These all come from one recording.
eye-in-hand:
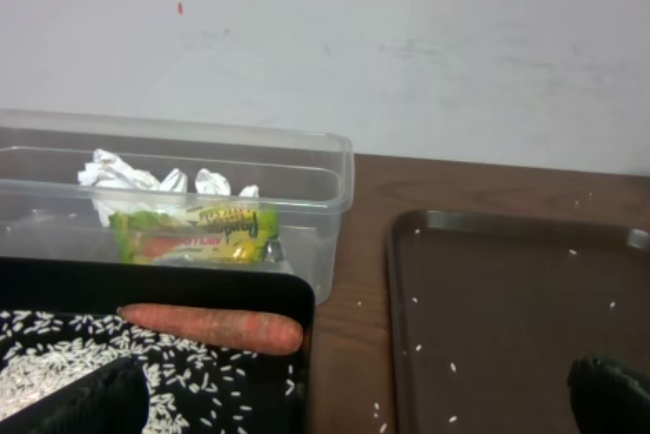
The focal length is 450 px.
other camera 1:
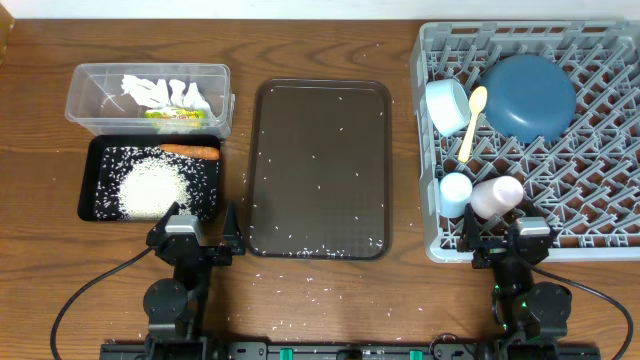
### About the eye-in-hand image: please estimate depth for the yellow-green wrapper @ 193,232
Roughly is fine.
About 0.32 m.

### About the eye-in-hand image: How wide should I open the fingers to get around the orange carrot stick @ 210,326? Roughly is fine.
About 0.02 m.

